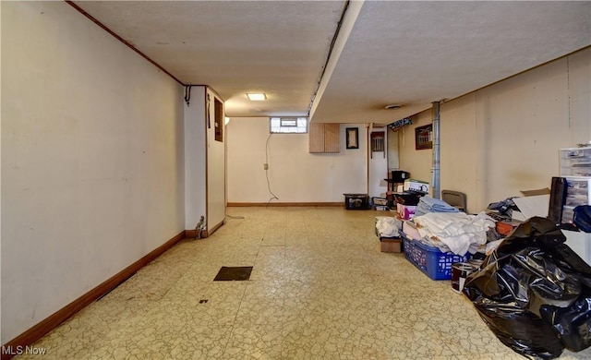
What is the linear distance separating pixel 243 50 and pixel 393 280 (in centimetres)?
267

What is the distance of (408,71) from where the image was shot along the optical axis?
247cm

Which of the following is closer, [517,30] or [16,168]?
[16,168]

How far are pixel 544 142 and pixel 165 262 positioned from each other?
4.19 m

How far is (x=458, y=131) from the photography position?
3848 millimetres

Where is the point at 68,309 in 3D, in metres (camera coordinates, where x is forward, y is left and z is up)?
(1.75, 1.60, -0.92)

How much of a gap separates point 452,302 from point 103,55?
3.50m

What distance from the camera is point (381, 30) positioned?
67.4 inches

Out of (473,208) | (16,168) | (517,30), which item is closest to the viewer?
(16,168)

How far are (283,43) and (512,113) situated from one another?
8.96ft

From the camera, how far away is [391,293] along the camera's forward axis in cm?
207

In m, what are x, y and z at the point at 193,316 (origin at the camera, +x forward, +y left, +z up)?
(1.77, 0.73, -0.97)

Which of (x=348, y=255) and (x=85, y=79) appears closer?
(x=85, y=79)

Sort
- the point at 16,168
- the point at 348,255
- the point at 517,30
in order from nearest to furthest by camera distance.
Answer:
the point at 16,168
the point at 517,30
the point at 348,255

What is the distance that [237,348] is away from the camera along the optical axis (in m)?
1.46

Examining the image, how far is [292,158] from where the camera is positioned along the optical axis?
21.1 ft

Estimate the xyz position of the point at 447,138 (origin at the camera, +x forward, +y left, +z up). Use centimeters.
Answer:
(412, -252, 68)

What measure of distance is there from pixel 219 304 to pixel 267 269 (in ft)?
2.38

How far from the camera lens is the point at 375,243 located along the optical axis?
339 centimetres

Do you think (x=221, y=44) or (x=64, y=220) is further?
(x=221, y=44)

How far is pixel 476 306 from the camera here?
166 centimetres

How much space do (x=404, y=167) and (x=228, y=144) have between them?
14.5 feet

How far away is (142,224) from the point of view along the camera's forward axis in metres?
2.67
